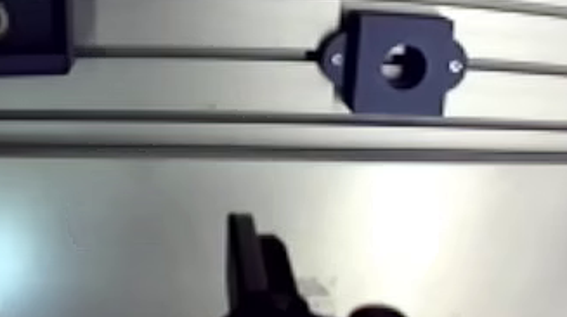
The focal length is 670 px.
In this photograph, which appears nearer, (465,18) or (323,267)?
(465,18)

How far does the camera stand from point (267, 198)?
52.7 cm

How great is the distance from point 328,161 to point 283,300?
402 mm

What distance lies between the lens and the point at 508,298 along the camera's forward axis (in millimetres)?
604

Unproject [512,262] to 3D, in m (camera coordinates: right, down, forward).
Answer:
(0.215, 0.095, 0.588)

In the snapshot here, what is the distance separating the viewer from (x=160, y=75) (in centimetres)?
48.8

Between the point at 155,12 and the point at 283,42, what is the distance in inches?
3.84

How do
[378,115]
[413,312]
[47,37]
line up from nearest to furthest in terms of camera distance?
1. [47,37]
2. [378,115]
3. [413,312]

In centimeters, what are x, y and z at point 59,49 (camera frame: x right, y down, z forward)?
(-15.7, -7.8, 44.7)

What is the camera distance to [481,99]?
0.535 meters

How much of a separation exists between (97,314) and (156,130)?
17.2 cm

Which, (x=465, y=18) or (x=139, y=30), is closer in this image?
(x=139, y=30)

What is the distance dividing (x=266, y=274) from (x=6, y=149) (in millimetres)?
406

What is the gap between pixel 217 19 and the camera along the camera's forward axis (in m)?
0.479

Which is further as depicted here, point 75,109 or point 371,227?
point 371,227

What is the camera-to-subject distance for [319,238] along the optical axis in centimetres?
54.8

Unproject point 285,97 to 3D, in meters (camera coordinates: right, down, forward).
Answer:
(0.001, -0.046, 0.509)

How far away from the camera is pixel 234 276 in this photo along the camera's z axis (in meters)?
0.143

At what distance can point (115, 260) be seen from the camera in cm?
52.7

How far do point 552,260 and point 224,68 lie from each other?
36.0 centimetres

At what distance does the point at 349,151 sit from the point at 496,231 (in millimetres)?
161

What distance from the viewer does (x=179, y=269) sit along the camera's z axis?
540mm

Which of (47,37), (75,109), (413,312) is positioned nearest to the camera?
(47,37)
